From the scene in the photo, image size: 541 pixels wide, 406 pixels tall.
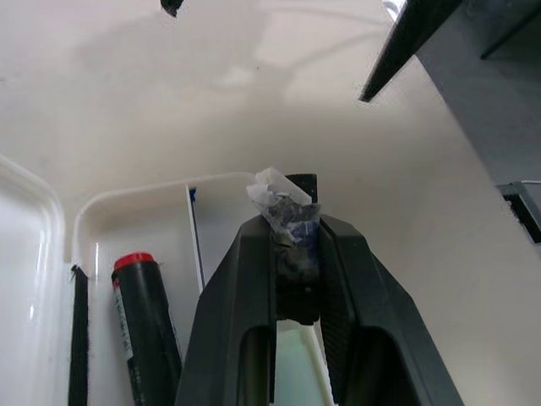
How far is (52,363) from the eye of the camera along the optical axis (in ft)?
0.390

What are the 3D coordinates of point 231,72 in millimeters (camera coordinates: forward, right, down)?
(215, -25, -86)

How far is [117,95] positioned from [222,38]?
83mm

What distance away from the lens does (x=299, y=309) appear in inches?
3.36

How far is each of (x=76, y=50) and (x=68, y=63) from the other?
0.041ft

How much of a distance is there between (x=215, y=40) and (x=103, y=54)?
7.5 cm

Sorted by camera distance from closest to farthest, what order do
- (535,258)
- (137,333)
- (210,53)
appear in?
(137,333), (535,258), (210,53)

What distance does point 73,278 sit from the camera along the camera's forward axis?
0.136 m

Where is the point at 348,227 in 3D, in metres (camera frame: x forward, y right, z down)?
(0.084, 0.020, 0.006)

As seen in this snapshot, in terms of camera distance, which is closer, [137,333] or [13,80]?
[137,333]

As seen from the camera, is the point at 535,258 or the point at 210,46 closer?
the point at 535,258

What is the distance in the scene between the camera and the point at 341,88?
0.703 feet

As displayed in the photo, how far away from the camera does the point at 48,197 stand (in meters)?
0.160

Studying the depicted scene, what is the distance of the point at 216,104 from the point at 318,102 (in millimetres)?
62

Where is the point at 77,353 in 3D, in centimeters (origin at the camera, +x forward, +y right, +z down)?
(12.3, -7.2, 5.6)

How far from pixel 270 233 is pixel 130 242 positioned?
9.4 cm

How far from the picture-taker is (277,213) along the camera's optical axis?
0.288 feet

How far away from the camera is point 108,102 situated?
0.199 m

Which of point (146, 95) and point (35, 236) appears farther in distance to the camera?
point (146, 95)

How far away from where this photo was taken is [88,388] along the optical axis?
4.65 inches

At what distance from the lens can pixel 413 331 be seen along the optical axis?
0.200ft

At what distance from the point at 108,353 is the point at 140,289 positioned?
0.088 ft

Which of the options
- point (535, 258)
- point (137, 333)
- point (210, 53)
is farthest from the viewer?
point (210, 53)
